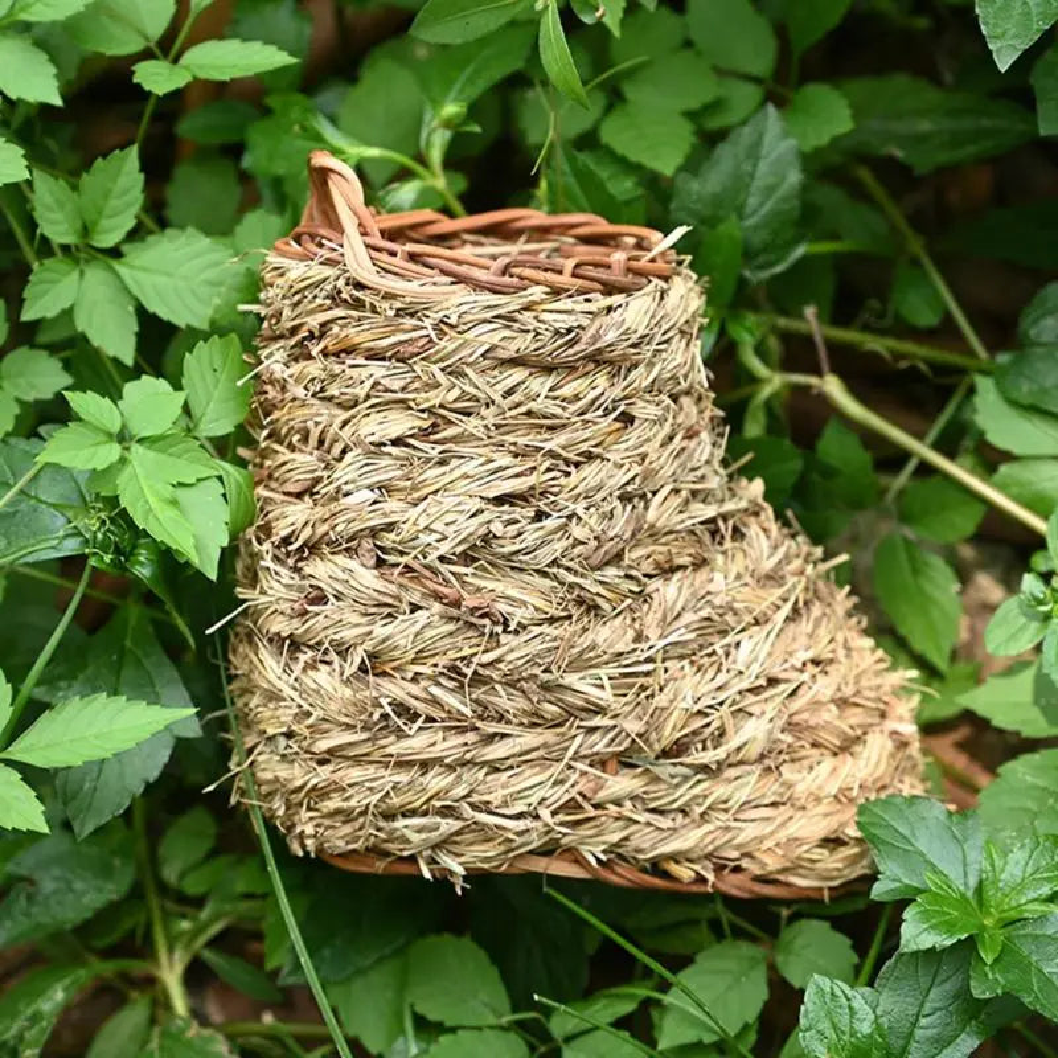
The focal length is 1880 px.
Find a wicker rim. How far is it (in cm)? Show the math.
Location: (610, 874)
Endpoints: (324, 854), (856, 886)
Span in the image = √((856 − 324)² + (886 − 854)²) = 533 px
Real span ≈ 11.0 cm
Distance from the camera = focal length × real span / span in the image = 1880 × 11.0 / 533 = 38.8 cm
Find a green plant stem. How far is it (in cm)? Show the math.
Location: (915, 446)
Endpoints: (783, 374), (1045, 530)
Span in the image = √((1045 − 783)² + (530 − 374)²) = 305 px
Real span ≈ 7.6 cm
Distance from the camera = focal length × real span / span in the image = 1880 × 7.6 / 305 = 46.8 cm
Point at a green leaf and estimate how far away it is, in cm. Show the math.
Location: (127, 677)
Endpoints: (101, 825), (135, 609)
Span in the image = √((135 − 101)² + (825 − 609)²) = 219 px
Real span ≈ 4.8 cm
Distance from the camera = focal length × real span / span in the image = 1880 × 4.8 / 219 = 41.2 cm
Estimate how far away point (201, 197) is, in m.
0.48
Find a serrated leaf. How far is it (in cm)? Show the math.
Location: (749, 192)
Endpoints: (743, 126), (757, 277)
Span in the image = √((757 − 743)² + (277 − 126)²) = 152 px
Real span ≈ 3.5 cm
Distance from the camera = focal length × real span / span in the image = 1880 × 3.5 / 152 = 43.3 cm
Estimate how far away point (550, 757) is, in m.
0.38
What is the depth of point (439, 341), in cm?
36.9
